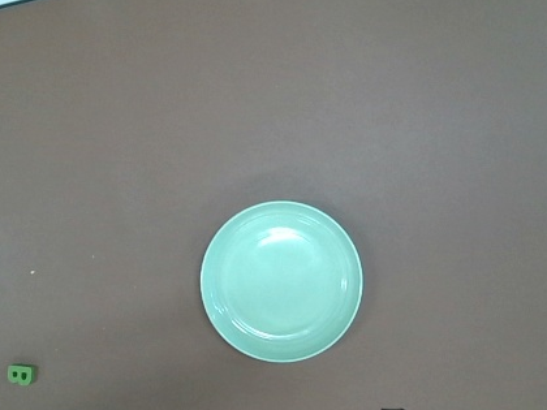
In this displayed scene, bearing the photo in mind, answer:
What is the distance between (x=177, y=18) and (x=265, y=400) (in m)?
0.497

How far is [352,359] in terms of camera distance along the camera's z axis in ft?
2.066

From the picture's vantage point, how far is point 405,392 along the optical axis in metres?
0.627

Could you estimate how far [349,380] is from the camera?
62.9 centimetres

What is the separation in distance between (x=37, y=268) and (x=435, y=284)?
50.8 cm

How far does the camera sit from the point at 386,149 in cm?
64.1

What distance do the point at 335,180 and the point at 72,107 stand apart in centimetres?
34.7

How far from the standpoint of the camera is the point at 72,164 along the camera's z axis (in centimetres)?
64.2

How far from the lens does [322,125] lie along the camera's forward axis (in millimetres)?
642

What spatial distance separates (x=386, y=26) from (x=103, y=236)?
0.444 meters

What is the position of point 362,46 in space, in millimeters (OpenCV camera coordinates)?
(112, -199, 647)

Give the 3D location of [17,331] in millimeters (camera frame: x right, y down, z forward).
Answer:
(-330, 163, 632)

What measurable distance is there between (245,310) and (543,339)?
379 mm

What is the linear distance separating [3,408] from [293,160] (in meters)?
0.493

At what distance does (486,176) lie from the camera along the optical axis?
0.639m

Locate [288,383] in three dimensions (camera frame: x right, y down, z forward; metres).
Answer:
(0.019, 0.227, 0.629)

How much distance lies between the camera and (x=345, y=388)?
628 mm

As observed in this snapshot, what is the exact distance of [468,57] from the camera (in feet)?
2.116
